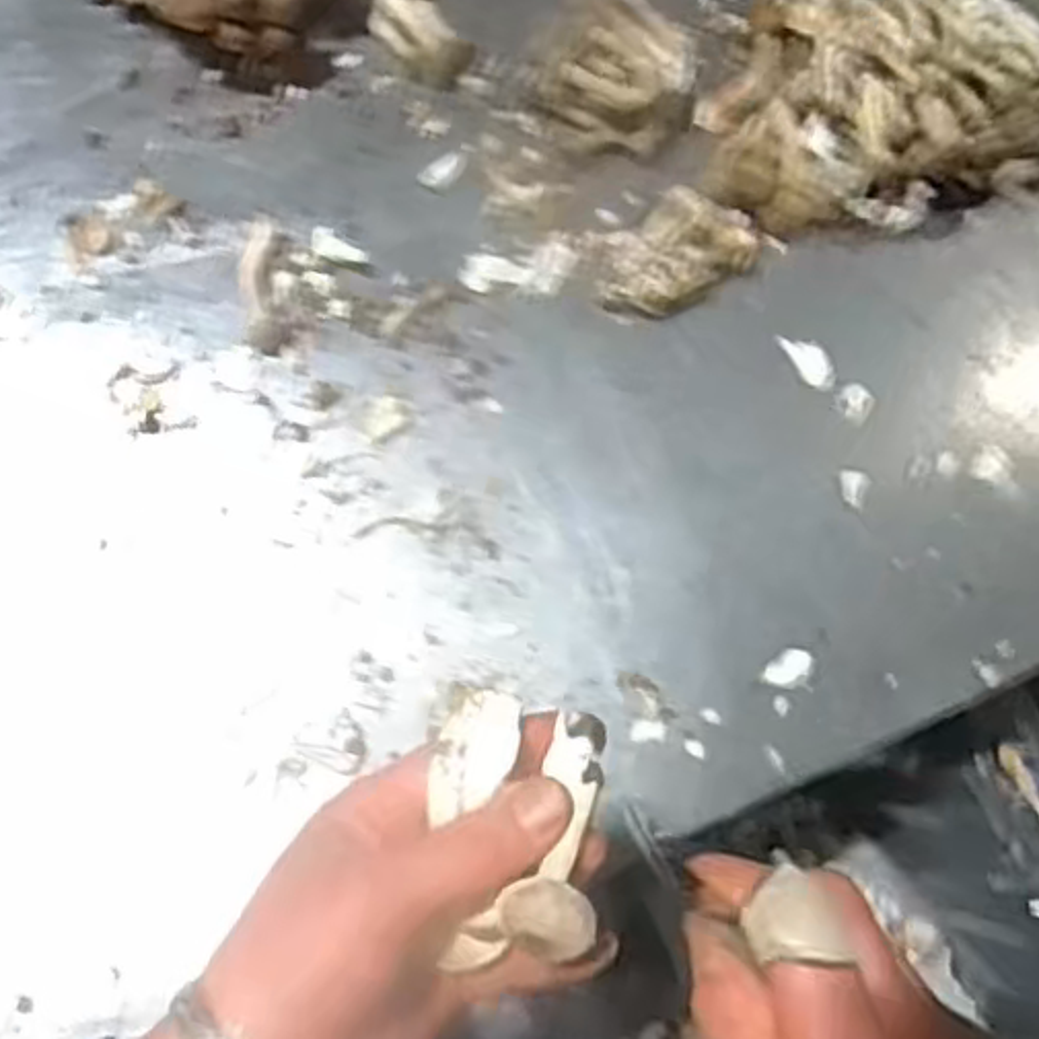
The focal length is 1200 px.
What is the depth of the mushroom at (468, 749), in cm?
35.8
